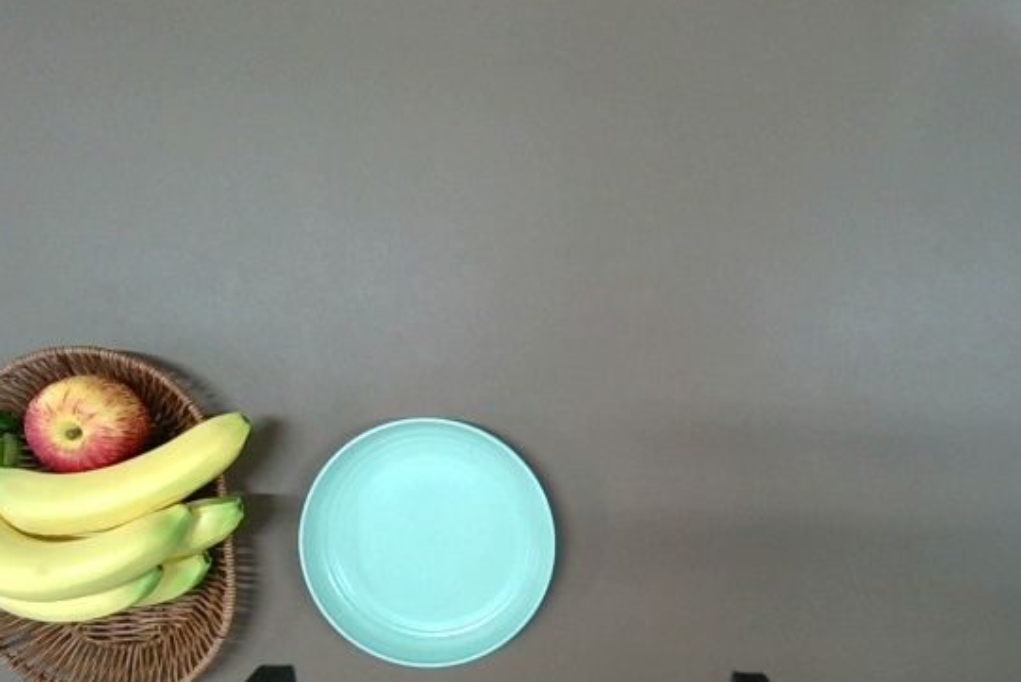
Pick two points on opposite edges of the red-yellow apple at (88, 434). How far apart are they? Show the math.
Real span ≈ 6.4 cm
Opposite edges: (74, 377), (97, 467)
Apparent span = √((97 - 74)² + (467 - 377)²) = 93 px
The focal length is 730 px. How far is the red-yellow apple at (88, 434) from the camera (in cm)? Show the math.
Distance = focal length × real span / apparent span = 730 × 6.4 / 93 = 50.2 cm
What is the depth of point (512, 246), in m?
0.57
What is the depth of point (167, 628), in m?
0.59
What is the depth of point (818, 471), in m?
0.59
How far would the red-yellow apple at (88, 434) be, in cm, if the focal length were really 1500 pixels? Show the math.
Distance = focal length × real span / apparent span = 1500 × 6.4 / 93 = 103.2 cm
